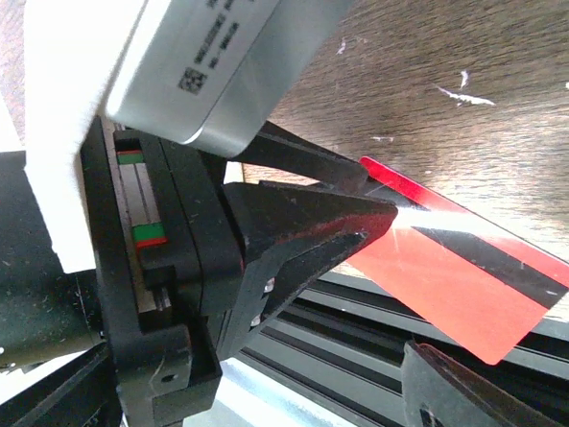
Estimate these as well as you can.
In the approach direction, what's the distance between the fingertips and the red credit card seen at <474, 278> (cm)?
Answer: 5.1 cm
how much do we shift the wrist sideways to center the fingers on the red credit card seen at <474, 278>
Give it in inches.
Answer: right 3.2 in
